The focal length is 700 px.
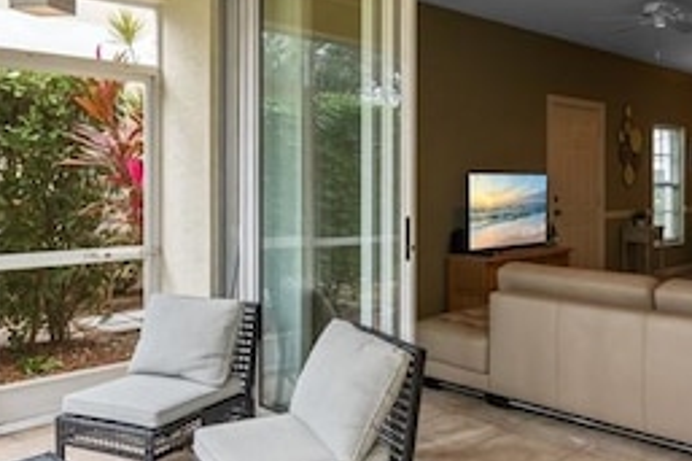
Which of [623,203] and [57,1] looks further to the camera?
[623,203]

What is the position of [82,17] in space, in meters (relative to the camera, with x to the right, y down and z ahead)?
(-1.46, -1.23, 4.29)

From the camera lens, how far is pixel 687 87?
28.4 ft

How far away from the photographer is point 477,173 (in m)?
5.79

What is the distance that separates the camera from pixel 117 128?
179 inches

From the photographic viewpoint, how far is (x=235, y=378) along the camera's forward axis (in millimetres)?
3513

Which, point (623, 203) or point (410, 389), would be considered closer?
point (410, 389)

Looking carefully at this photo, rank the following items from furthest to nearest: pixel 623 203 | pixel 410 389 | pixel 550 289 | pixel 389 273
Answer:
pixel 623 203, pixel 550 289, pixel 389 273, pixel 410 389

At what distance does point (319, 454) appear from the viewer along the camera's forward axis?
2513mm

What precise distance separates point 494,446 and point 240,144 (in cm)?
215

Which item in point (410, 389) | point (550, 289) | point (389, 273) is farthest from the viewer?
point (550, 289)

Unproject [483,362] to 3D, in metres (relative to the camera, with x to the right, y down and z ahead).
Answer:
(0.83, 0.77, 4.10)

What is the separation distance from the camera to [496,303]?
3.93 m

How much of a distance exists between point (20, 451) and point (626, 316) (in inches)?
120

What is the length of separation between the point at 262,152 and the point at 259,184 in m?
0.18

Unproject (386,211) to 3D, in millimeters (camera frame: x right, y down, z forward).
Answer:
(206, -89, 3167)

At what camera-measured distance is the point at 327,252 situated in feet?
11.9

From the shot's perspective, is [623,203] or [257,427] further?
[623,203]

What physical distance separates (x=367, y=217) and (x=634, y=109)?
5.65 meters

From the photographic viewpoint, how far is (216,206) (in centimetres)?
423

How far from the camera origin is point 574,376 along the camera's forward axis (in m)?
3.53

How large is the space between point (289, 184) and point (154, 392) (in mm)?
1243

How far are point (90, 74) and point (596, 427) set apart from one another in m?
3.44
